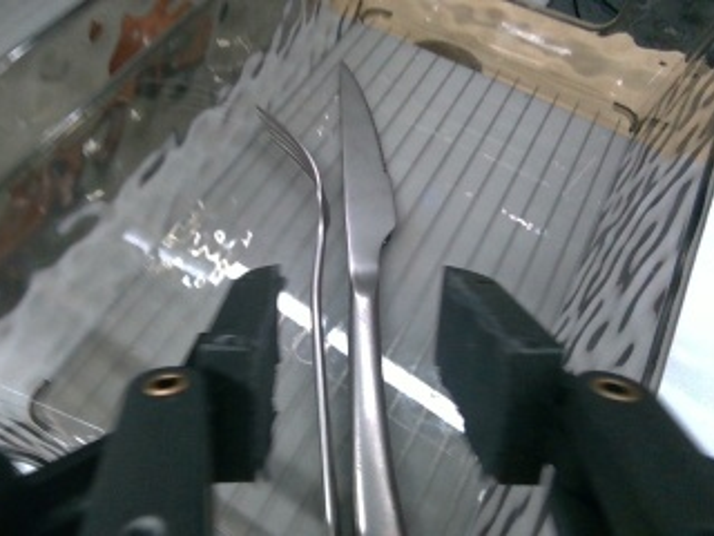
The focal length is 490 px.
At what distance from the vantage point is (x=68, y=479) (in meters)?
0.06

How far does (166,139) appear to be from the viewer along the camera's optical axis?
16.7 cm

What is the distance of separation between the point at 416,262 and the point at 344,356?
0.05 m

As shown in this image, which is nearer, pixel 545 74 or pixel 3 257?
pixel 3 257

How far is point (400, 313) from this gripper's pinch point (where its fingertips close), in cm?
7.8

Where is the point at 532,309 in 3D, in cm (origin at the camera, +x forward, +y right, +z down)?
(19.3, 6.7, 1.6)

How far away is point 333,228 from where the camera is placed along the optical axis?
20.1cm

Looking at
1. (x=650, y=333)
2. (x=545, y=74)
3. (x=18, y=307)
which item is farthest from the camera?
(x=545, y=74)

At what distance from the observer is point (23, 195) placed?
156mm

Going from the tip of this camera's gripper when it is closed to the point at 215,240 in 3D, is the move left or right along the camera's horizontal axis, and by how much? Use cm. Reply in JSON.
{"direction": "left", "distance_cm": 5.6}

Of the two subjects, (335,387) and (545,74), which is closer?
(335,387)

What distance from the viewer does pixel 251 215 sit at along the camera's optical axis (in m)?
0.20

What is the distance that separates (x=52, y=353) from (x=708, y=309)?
24.9 cm

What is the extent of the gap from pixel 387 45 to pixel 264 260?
13.7 centimetres

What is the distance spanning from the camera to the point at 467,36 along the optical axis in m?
0.25

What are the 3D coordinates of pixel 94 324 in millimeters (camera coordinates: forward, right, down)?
(174, -99, 22)

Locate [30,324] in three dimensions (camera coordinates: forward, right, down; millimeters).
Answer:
(171, -123, 21)

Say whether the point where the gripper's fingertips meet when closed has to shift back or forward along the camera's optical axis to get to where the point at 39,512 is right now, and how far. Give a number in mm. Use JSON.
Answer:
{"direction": "back", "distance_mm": 55}

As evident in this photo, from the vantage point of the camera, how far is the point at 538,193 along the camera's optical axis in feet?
0.71

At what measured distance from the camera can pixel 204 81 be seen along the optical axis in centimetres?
17.0

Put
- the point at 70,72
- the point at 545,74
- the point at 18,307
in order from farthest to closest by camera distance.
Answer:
1. the point at 545,74
2. the point at 18,307
3. the point at 70,72

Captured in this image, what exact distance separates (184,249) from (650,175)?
0.572 feet

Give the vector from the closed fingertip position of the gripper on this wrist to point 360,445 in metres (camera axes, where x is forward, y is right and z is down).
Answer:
(0.047, 0.003, 0.052)

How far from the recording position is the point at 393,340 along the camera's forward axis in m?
0.18

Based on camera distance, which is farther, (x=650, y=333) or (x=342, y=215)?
(x=342, y=215)

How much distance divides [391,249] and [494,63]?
120mm

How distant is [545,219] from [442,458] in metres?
0.11
